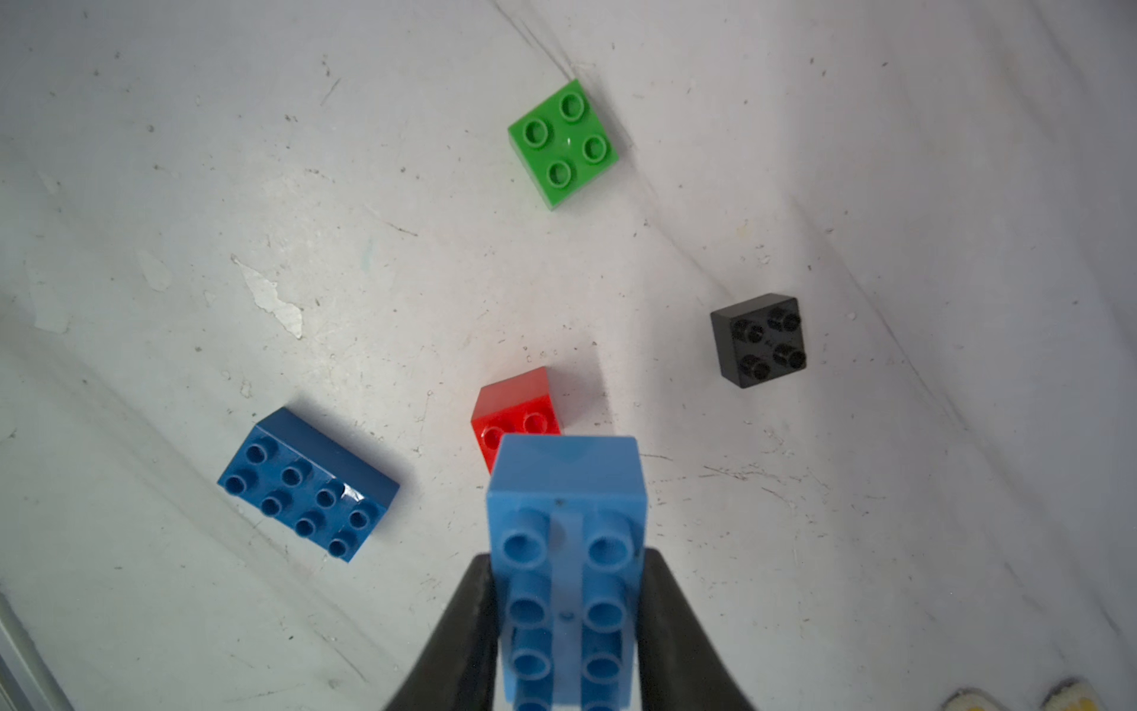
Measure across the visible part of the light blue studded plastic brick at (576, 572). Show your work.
Real span: about 2.8 cm
Edge pixels: (493, 572), (642, 572)
Span in pixels = 642 - 493 = 149 px
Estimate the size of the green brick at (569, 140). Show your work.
Real span: about 3.3 cm
Edge pixels: (525, 166), (600, 122)
Span in pixels = sqrt((600 - 525)^2 + (166 - 122)^2) = 87 px
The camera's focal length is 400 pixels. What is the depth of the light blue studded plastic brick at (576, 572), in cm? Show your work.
Depth = focal length * real span / span in pixels = 400 * 2.8 / 149 = 7.5 cm
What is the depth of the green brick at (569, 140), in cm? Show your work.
Depth = focal length * real span / span in pixels = 400 * 3.3 / 87 = 15.2 cm
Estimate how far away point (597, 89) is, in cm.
16.8
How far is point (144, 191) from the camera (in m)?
0.161
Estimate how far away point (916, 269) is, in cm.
19.6
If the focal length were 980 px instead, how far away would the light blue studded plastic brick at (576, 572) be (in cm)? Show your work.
Depth = focal length * real span / span in pixels = 980 * 2.8 / 149 = 18.4 cm
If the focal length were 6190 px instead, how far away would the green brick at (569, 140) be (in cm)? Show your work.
Depth = focal length * real span / span in pixels = 6190 * 3.3 / 87 = 234.8 cm
